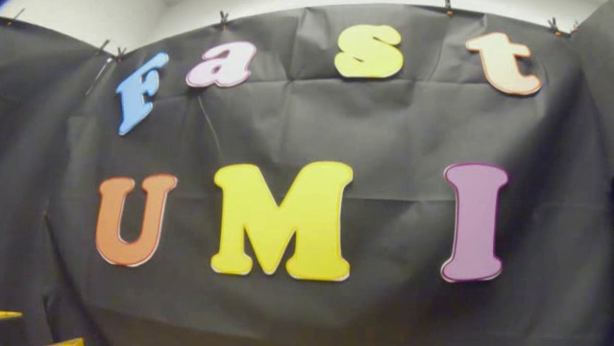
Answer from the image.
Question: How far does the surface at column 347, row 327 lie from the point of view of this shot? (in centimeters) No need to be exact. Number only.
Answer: 58

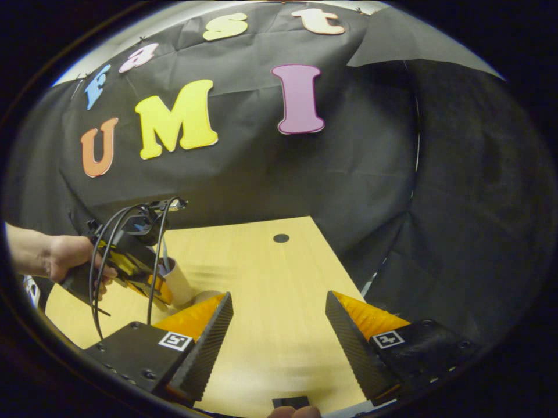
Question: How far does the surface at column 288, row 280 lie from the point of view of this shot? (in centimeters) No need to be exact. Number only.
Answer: 44

